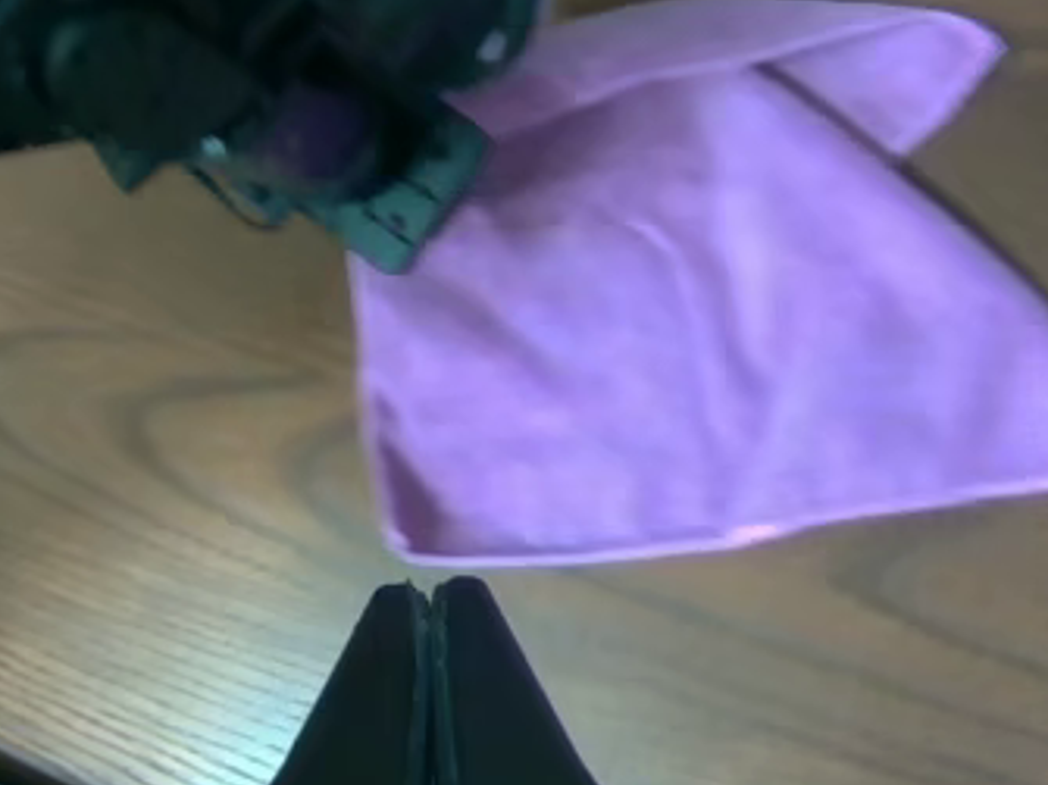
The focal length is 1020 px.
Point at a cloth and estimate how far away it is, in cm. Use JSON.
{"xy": [708, 351], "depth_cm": 42.1}
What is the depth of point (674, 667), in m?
0.39
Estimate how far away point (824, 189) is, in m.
0.42
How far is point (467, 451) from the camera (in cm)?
43.9
